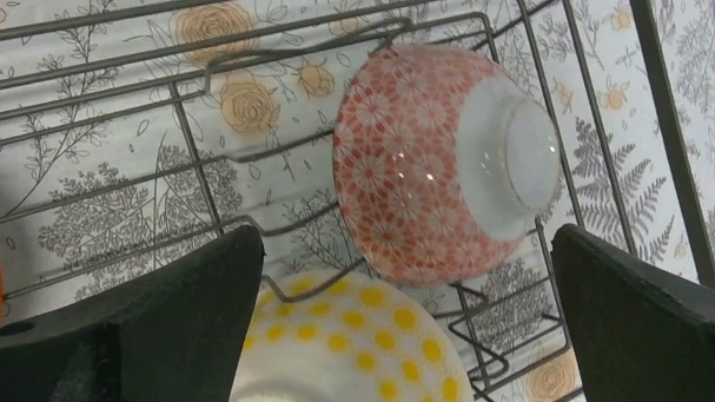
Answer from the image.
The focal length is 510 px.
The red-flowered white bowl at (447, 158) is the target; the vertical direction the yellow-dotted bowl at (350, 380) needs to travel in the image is up.
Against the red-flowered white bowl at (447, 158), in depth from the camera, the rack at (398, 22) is farther.
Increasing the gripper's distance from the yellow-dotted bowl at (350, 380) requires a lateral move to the right.
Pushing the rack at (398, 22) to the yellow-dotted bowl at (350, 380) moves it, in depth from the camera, closer
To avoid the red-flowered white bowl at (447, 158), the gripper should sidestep left.
